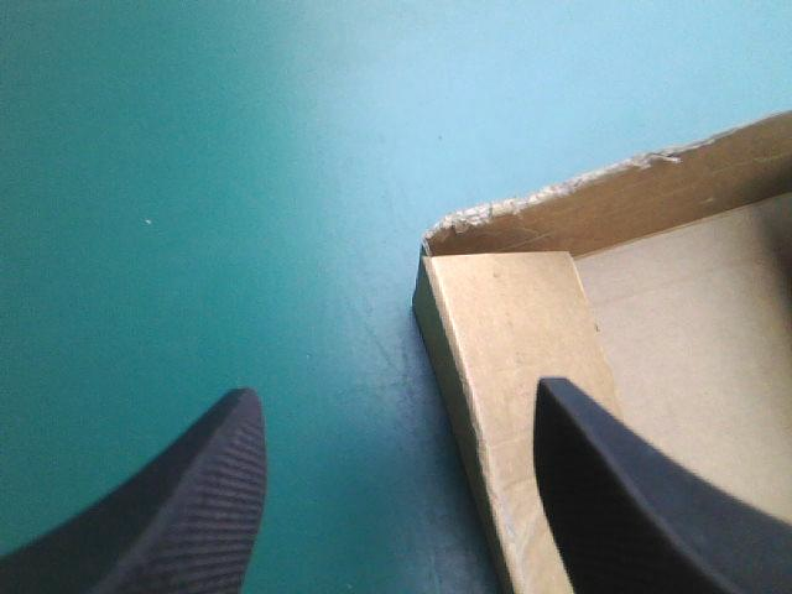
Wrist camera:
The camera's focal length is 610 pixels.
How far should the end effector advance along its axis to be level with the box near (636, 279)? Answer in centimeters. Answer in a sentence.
Along the tool axis, the box near (636, 279) sits beyond the tool tip by 21.9 centimeters.
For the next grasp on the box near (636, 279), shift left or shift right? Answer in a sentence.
To grasp the box near (636, 279), the jaws have to slide right.
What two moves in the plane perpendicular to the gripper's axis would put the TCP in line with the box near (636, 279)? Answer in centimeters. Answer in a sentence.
In the tool frame, pointing the fingers straight at the box near (636, 279) calls for a shift of 13.8 centimeters to the right and 5.7 centimeters down.
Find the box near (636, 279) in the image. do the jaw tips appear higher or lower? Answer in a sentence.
In the image, the jaw tips appear lower than the box near (636, 279).
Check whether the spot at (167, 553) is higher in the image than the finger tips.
No.
